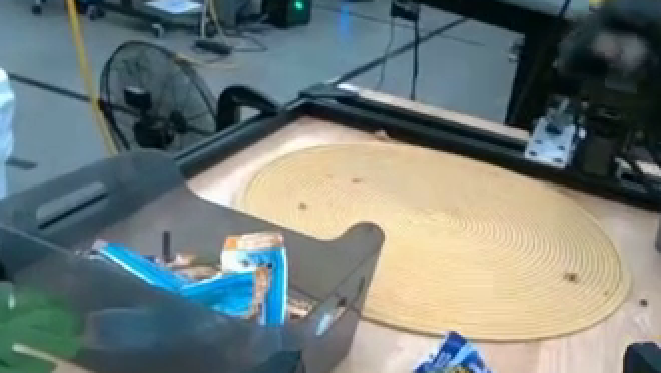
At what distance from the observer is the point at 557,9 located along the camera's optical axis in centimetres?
111.2

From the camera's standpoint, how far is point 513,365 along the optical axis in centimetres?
42.1

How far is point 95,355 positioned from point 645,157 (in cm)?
65.0

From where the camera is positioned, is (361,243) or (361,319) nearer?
(361,243)

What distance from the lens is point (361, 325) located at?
17.47 inches

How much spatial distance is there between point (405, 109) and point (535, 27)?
1.364 feet

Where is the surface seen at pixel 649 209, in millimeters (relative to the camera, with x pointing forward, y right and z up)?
(698, 361, -25)

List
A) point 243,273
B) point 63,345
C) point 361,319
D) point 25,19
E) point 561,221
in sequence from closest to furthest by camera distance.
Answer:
1. point 63,345
2. point 243,273
3. point 361,319
4. point 561,221
5. point 25,19

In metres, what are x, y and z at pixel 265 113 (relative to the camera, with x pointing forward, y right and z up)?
(0.775, -0.072, 0.082)

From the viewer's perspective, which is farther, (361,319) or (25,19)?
(25,19)

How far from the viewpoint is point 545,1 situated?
1.13 m

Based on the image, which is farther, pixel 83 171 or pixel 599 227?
pixel 599 227

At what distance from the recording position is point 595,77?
332 millimetres

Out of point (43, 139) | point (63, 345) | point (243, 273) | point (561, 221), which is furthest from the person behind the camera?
point (43, 139)

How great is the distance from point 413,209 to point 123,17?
4.50 metres

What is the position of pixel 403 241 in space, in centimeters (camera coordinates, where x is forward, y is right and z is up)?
(56.2, 6.5, -4.9)

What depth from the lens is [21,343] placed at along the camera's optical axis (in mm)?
242

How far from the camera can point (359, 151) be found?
737 mm

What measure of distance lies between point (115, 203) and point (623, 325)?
1.271 feet

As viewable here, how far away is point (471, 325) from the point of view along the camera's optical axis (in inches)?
17.94

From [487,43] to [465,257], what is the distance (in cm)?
446.8

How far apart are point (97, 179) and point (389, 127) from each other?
43.2 cm

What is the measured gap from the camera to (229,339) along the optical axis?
0.33m
